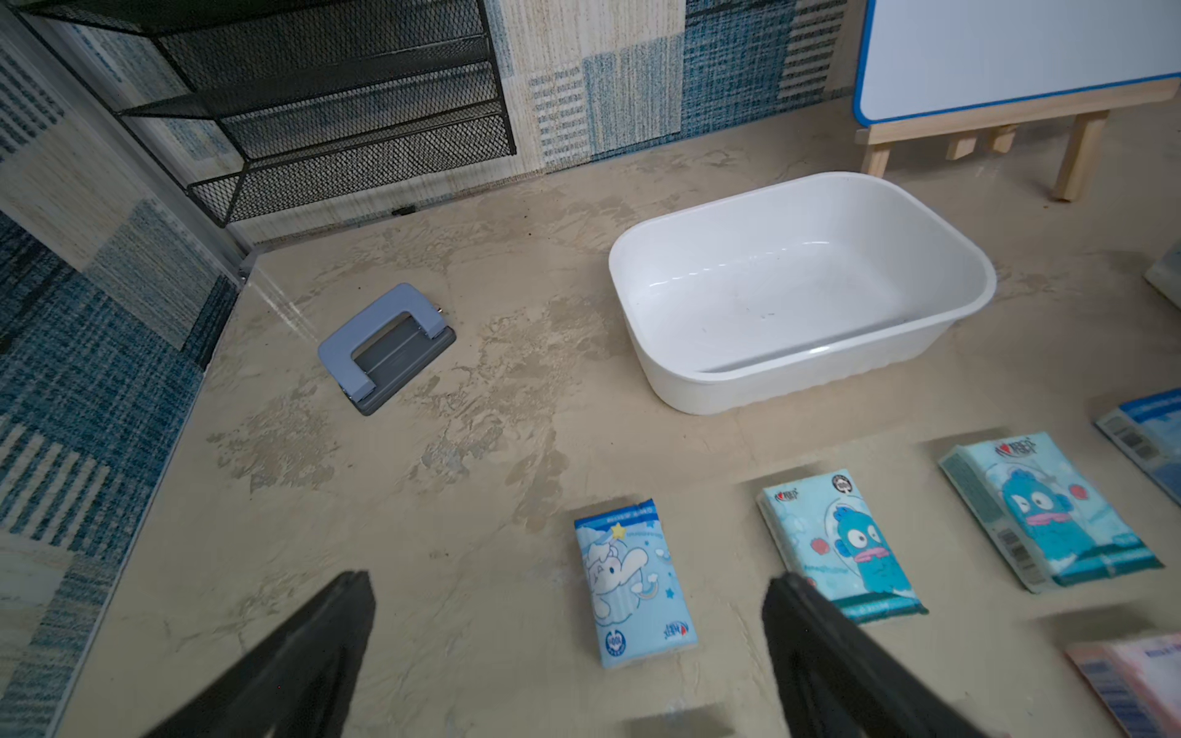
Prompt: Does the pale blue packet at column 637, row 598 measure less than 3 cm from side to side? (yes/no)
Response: No.

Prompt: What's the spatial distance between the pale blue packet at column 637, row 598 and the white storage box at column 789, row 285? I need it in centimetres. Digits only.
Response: 27.6

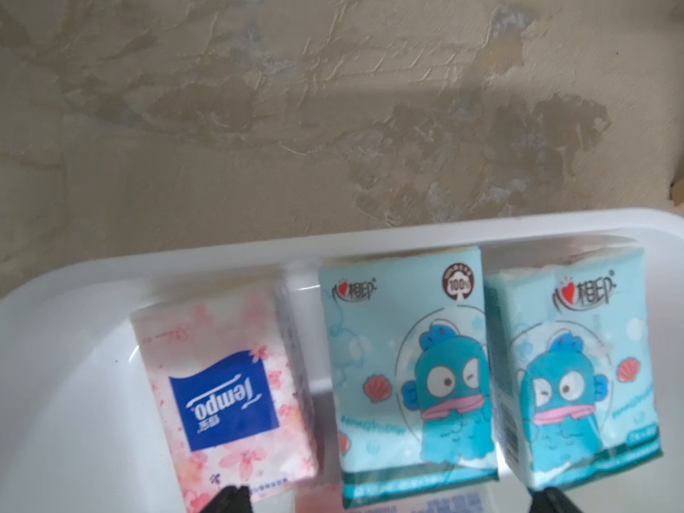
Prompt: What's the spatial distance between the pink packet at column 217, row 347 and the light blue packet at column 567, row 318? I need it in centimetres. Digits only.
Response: 11.6

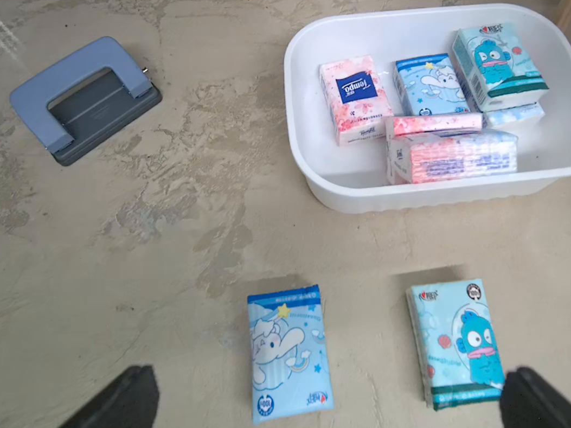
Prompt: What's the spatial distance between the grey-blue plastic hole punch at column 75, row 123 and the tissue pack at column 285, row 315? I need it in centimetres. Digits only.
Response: 25.0

